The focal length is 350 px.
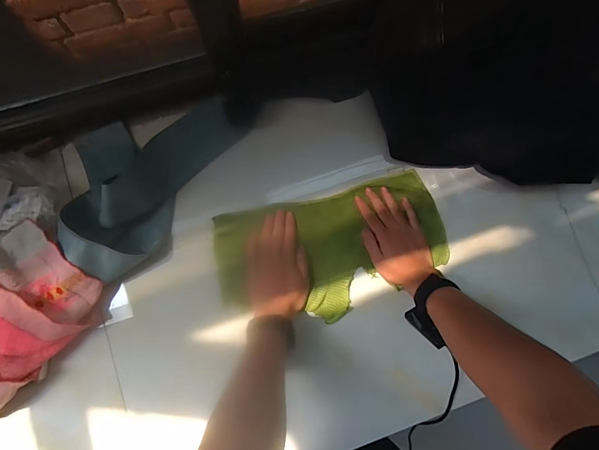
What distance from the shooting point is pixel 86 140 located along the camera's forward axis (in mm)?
570

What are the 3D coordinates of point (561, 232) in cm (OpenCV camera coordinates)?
(45.7, 1.3, 60.2)

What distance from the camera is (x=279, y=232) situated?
0.559m

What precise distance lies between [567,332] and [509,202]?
0.767ft

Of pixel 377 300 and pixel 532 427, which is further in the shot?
pixel 377 300

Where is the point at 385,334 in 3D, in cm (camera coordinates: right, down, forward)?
(14.0, 17.8, 56.4)

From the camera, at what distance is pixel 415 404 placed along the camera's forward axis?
52.8 cm

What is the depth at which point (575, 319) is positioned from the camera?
1.898 ft

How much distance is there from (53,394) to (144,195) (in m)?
0.325

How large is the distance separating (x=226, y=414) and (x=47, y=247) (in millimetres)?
358

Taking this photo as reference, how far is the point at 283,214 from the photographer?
56.6cm

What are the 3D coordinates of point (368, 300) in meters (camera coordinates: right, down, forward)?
(0.116, 0.126, 0.577)

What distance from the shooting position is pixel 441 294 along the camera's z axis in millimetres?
466

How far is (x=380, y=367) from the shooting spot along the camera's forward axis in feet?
1.823

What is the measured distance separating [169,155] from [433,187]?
18.64 inches

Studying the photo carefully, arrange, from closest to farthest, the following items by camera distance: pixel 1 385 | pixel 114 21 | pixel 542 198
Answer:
pixel 1 385 < pixel 542 198 < pixel 114 21

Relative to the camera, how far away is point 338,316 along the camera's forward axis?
0.559 meters

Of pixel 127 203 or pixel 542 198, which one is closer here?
pixel 127 203

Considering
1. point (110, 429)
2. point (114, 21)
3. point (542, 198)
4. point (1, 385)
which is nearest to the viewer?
point (1, 385)

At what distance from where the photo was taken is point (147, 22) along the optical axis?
0.813 meters

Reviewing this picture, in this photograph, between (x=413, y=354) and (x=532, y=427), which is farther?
(x=413, y=354)

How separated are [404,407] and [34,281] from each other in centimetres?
57.2

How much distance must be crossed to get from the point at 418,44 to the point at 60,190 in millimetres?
645
